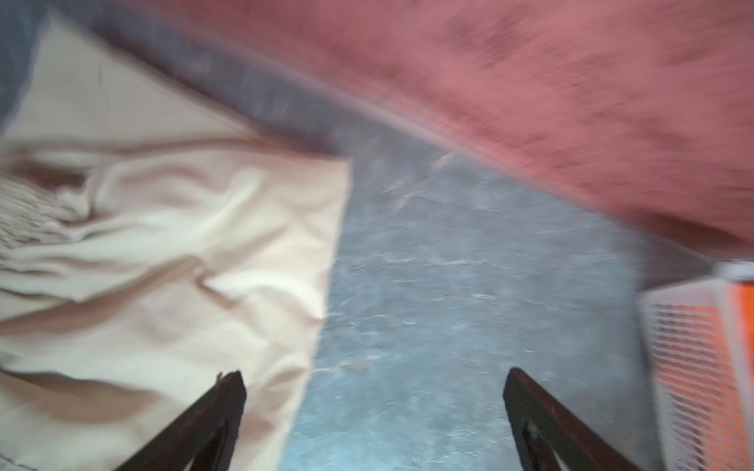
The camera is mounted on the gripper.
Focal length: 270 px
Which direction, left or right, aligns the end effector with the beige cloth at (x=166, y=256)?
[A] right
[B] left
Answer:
B
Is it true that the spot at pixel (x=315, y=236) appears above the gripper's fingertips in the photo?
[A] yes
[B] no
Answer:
A
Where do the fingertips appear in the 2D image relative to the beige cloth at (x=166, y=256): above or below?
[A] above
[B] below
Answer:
B
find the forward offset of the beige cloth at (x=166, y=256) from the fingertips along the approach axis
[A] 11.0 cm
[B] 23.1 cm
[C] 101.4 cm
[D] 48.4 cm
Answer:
A
